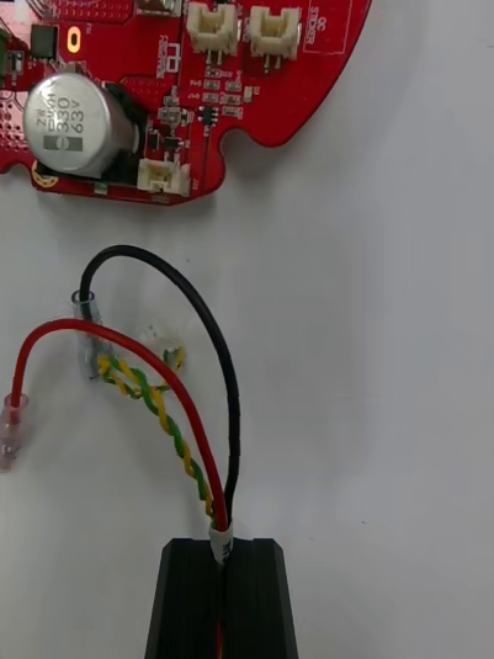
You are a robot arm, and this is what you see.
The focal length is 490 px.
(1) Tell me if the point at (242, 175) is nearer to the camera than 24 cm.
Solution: Yes
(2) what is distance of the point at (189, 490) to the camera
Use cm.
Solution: 12.1 cm
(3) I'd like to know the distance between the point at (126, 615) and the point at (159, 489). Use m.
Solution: 0.039 m
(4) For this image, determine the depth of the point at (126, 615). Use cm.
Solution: 12.9 cm
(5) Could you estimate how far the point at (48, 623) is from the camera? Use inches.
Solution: 5.1 in
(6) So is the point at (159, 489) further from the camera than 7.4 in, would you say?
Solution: No
